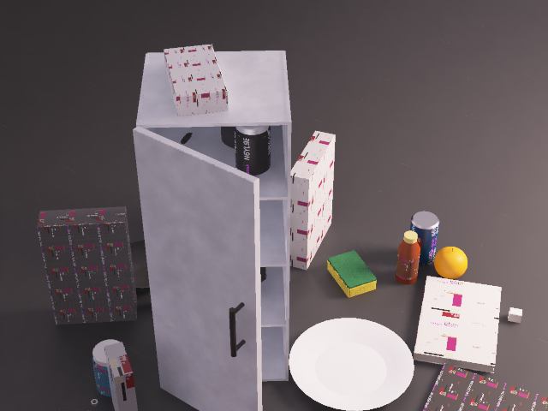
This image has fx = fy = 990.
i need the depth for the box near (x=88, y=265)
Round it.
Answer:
2.1 meters
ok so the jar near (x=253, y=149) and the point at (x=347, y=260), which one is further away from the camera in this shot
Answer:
The point at (x=347, y=260)
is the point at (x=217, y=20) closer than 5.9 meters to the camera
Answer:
Yes
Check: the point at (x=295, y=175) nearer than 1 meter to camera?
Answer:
No
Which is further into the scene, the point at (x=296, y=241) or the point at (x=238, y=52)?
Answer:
The point at (x=296, y=241)
